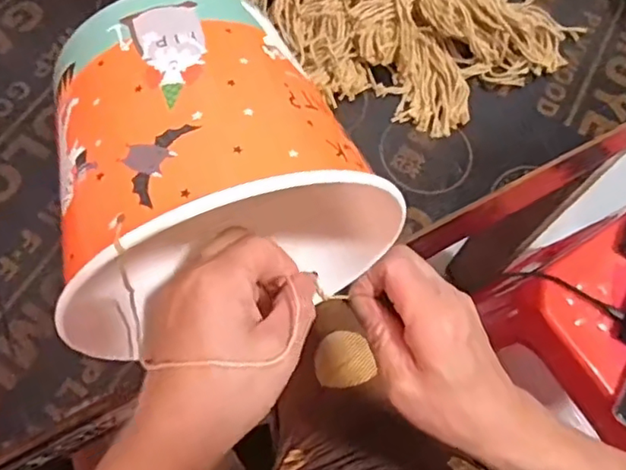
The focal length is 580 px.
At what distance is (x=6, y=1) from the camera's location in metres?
0.431

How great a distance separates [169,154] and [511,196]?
0.594m

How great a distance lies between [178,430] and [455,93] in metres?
0.279

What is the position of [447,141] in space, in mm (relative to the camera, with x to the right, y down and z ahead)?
(95, -67, 396)

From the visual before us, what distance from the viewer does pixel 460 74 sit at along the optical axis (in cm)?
40.1

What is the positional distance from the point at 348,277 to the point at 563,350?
0.471 metres

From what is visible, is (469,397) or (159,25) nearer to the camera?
(159,25)

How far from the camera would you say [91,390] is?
0.339m

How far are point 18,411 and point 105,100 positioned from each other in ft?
0.638

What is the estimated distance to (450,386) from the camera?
31.2 cm

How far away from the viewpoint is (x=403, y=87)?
40.6cm

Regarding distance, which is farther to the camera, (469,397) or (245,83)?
(469,397)

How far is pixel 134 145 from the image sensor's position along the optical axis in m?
0.231

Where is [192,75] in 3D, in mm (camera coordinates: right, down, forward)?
(-52, -70, 244)

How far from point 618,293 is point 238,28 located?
618 mm

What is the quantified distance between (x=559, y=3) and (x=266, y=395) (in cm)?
37.5

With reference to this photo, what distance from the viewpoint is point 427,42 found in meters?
0.401

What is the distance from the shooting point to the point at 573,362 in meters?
0.700

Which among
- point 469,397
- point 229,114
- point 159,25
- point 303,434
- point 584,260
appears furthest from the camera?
point 584,260

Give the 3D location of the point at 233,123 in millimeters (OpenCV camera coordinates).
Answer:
(-32, -46, 232)

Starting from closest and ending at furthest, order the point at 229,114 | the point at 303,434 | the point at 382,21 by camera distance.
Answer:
the point at 229,114
the point at 382,21
the point at 303,434

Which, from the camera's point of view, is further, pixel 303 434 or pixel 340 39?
pixel 303 434

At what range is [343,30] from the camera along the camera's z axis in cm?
39.1
